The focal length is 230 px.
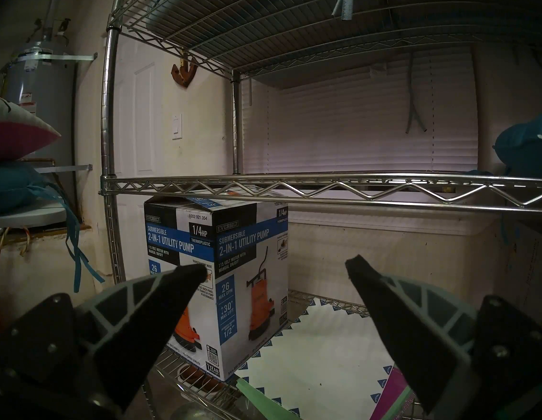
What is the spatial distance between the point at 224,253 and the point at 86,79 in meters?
2.096

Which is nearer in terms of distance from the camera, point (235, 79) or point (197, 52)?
point (197, 52)

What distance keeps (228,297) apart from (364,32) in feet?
2.198

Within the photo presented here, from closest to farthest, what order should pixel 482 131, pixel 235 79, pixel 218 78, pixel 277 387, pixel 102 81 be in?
1. pixel 277 387
2. pixel 102 81
3. pixel 482 131
4. pixel 235 79
5. pixel 218 78

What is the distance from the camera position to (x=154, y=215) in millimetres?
437

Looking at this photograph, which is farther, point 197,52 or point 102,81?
point 197,52

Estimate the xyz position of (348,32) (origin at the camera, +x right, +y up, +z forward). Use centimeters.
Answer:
(19.0, 43.7, 51.0)

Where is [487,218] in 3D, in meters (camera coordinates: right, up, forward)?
(0.571, -0.026, 0.523)

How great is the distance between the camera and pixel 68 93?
1562mm

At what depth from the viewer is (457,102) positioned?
0.563 meters

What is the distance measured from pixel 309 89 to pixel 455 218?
63.6 cm

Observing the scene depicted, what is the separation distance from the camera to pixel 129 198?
54.00 inches

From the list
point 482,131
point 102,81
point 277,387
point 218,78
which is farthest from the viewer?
point 218,78

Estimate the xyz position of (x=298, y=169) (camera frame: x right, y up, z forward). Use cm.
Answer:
(10.6, 15.8, 88.3)

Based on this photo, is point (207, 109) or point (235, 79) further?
point (207, 109)

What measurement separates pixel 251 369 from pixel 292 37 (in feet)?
2.440

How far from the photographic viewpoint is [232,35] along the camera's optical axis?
527mm

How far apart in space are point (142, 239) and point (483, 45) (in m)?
1.741

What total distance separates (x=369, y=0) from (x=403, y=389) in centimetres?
71.9

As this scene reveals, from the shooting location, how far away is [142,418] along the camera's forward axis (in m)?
0.766

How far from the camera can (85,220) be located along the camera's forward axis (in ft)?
5.717

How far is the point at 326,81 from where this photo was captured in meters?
0.772

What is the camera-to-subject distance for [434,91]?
0.590 meters
